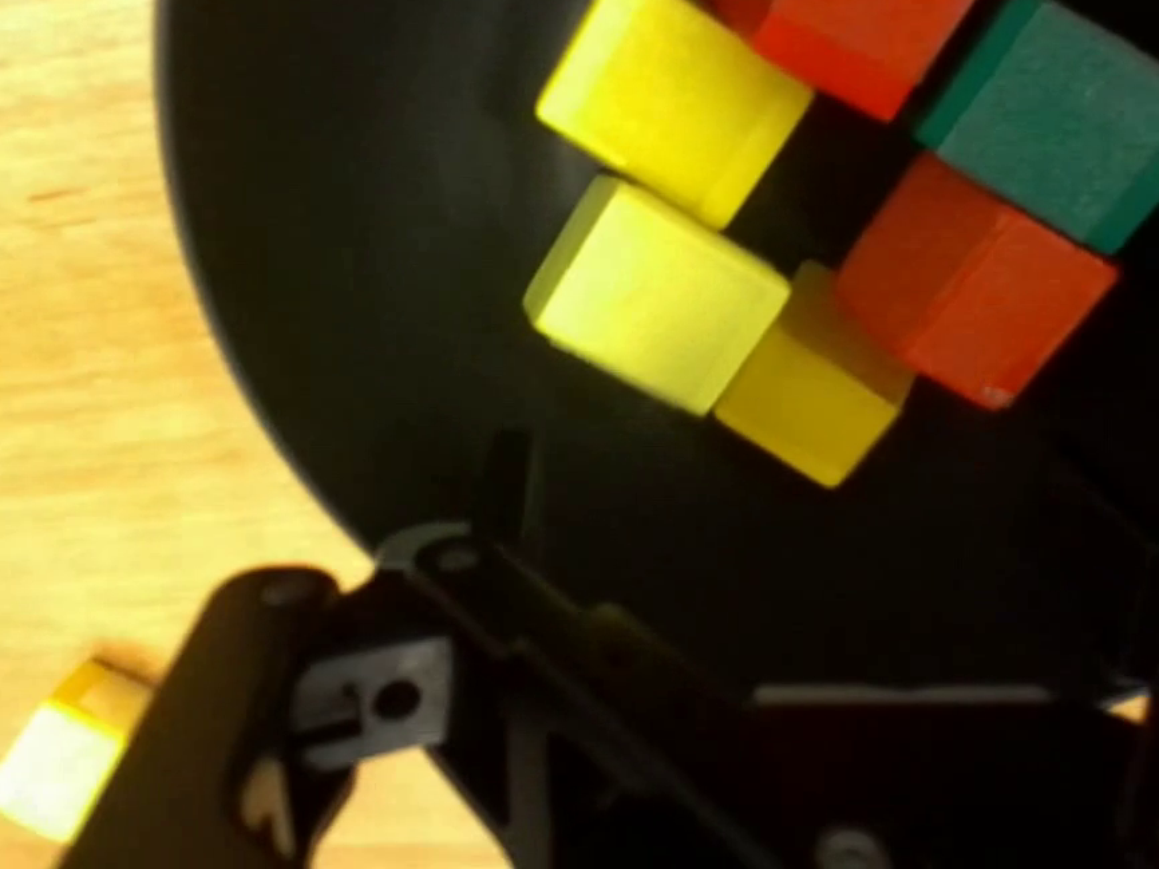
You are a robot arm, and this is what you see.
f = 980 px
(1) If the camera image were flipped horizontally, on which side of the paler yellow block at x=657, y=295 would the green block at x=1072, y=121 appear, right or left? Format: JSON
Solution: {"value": "left"}
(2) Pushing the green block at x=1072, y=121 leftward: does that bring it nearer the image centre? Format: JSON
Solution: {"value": "yes"}
